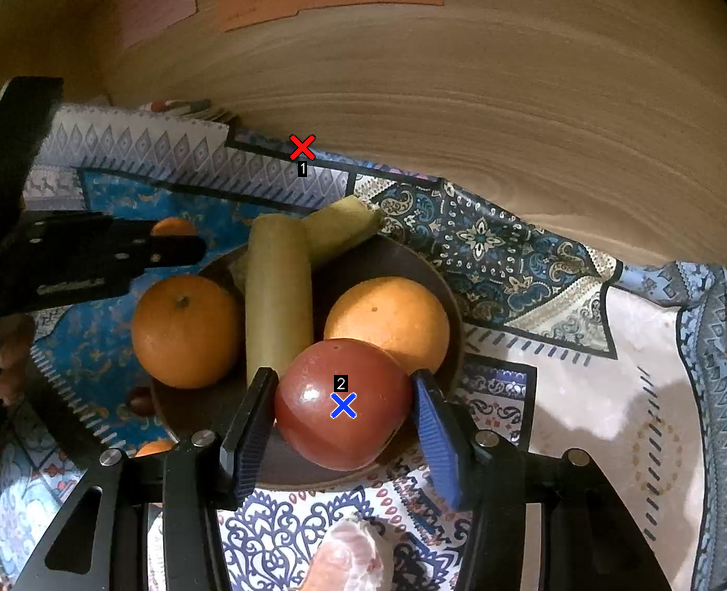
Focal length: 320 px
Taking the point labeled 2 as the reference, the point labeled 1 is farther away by 174 millimetres.
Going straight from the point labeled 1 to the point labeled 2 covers 249 millimetres.
